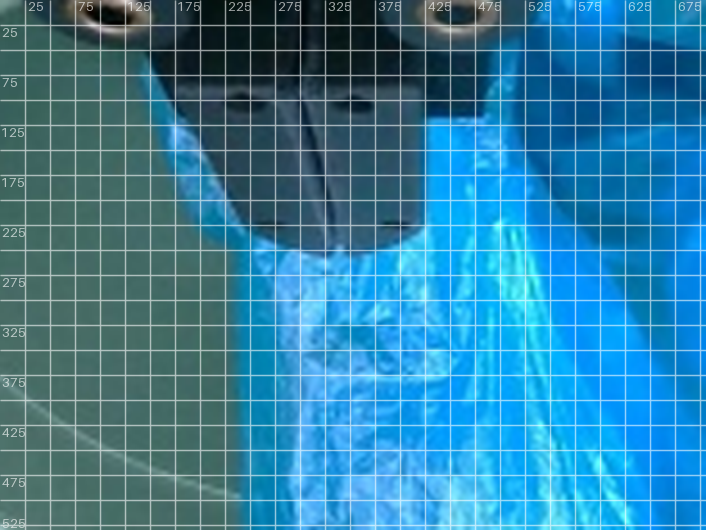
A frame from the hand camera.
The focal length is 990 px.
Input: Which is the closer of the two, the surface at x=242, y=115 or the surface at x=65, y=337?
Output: surface at x=242, y=115
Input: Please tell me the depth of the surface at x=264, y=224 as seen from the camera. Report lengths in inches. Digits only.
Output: 4.0
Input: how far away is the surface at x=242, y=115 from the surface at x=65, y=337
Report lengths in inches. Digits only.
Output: 7.0
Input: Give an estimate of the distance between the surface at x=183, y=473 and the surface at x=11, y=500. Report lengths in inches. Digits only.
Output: 1.7
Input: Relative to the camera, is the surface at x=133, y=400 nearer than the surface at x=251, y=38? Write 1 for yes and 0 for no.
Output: 0
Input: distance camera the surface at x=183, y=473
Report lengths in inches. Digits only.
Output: 10.4
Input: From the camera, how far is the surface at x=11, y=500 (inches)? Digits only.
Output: 9.4
